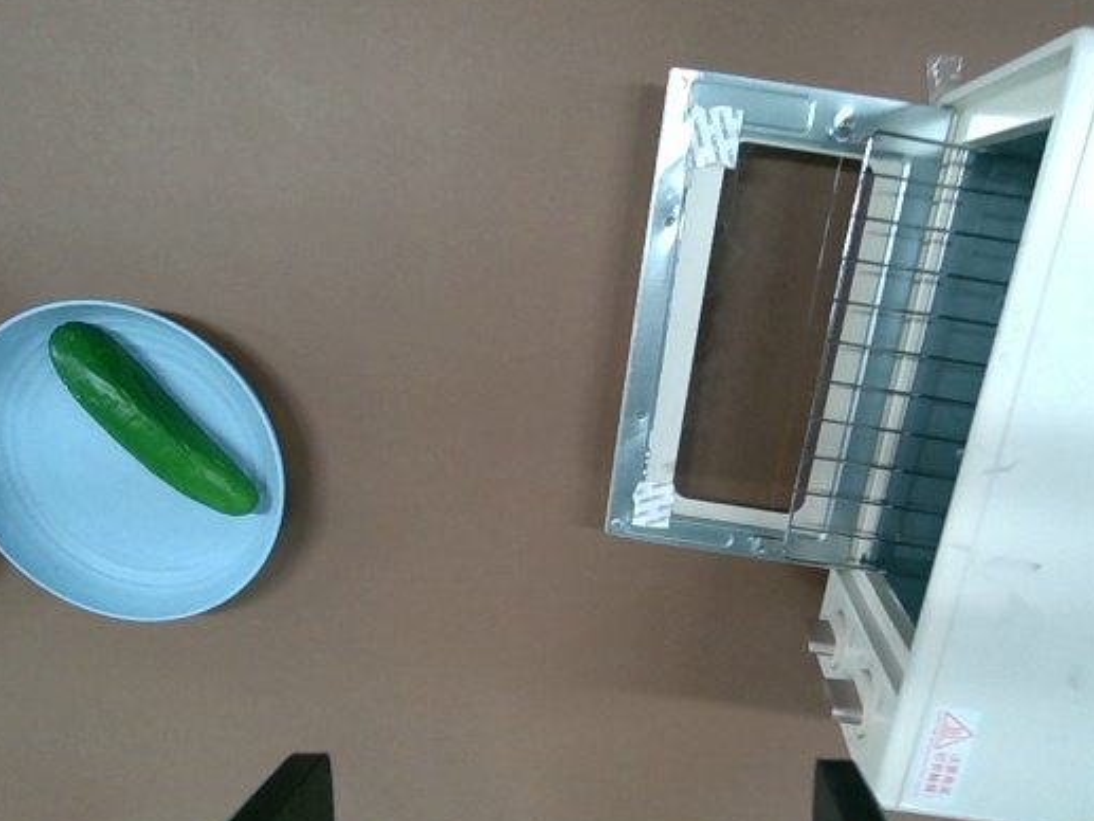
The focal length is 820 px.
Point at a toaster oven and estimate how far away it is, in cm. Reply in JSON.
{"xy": [972, 345], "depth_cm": 49.6}
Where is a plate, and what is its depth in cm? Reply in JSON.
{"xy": [60, 498], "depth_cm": 57.0}
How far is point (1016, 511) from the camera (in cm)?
35.7
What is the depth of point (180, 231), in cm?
52.2
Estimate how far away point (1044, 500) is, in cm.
35.5
